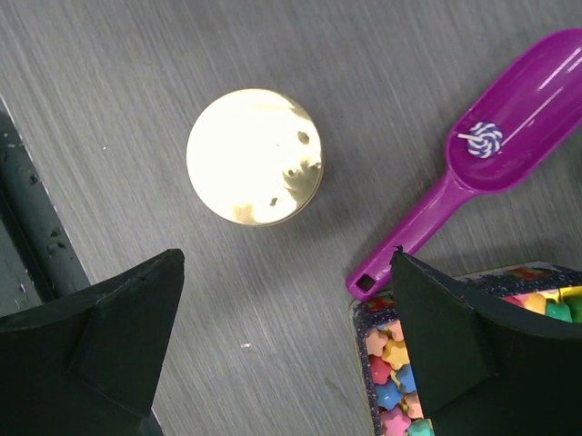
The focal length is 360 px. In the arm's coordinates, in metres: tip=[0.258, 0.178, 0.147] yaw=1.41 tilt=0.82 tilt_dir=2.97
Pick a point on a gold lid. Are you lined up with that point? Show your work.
Gold lid: pixel (253, 154)
Where the gripper would land if lowered vertically: (286, 231)
Offset right in the picture: about -0.020 m
Offset up in the picture: about 0.052 m
Picture right, in the arm's axes = (cos(yaw), sin(yaw)) = (cos(1.41), sin(1.41)) = (0.160, 0.987)
Picture up, in the arm's axes = (-sin(yaw), cos(yaw)) = (-0.987, 0.160)
Move = offset right * picture right + offset up * picture up = -0.020 * (0.160, 0.987) + 0.052 * (-0.987, 0.160) = (-0.055, -0.011) m
Target = tip + move = (0.258, 0.178) + (-0.055, -0.011) = (0.203, 0.167) m
Length of the move = sqrt((-0.055)^2 + (-0.011)^2) = 0.056 m
Lined up (within 0.02 m)? 0.056 >= 0.02, so no
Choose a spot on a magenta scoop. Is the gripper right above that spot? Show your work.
Magenta scoop: pixel (530, 109)
Where the gripper would land if lowered vertically: (286, 231)
Offset right in the picture: about 0.165 m
Offset up in the picture: about 0.089 m
Picture right, in the arm's axes = (cos(yaw), sin(yaw)) = (cos(1.41), sin(1.41)) = (0.160, 0.987)
Picture up, in the arm's axes = (-sin(yaw), cos(yaw)) = (-0.987, 0.160)
Move = offset right * picture right + offset up * picture up = 0.165 * (0.160, 0.987) + 0.089 * (-0.987, 0.160) = (-0.061, 0.177) m
Target = tip + move = (0.258, 0.178) + (-0.061, 0.177) = (0.197, 0.355) m
Length of the move = sqrt((-0.061)^2 + 0.177^2) = 0.187 m
Lined up (within 0.02 m)? 0.187 >= 0.02, so no
